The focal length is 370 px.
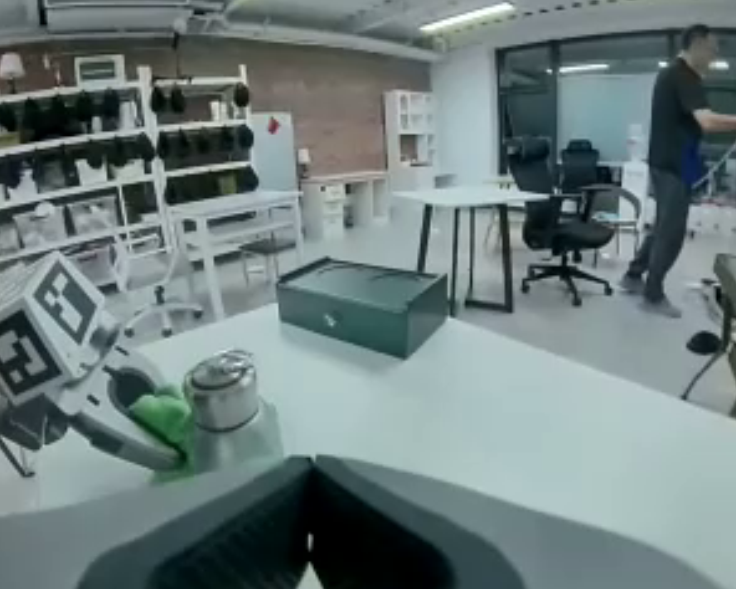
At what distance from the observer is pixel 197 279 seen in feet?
9.888

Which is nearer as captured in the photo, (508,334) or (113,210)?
(508,334)

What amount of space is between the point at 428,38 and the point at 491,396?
632.4 centimetres

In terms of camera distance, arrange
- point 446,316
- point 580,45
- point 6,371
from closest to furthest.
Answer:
point 6,371
point 446,316
point 580,45

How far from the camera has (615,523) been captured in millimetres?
263

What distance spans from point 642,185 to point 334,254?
3822 millimetres

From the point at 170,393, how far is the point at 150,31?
4.305m

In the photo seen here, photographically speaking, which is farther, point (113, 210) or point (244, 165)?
point (244, 165)

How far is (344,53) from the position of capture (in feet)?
14.917

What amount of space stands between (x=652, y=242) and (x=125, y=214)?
421.5cm

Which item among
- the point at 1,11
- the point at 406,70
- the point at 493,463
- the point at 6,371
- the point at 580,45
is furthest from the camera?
the point at 406,70

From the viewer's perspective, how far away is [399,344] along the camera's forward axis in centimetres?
50.8

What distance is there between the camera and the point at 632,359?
179.6cm

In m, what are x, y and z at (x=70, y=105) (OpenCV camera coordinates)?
(-2.423, -1.575, 2.306)

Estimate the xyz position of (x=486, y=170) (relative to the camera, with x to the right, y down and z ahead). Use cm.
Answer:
(181.5, -185.6, 547.9)

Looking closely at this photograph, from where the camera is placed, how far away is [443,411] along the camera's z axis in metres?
0.412

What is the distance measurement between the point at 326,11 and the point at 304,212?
2664 mm

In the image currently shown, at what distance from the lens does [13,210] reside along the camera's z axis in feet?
7.612

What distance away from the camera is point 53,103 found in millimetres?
2188

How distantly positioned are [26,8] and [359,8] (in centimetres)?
380.6

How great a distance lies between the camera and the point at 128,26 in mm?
2698

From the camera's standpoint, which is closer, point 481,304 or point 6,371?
point 6,371

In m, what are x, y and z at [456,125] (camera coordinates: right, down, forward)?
(1.424, -2.611, 5.543)
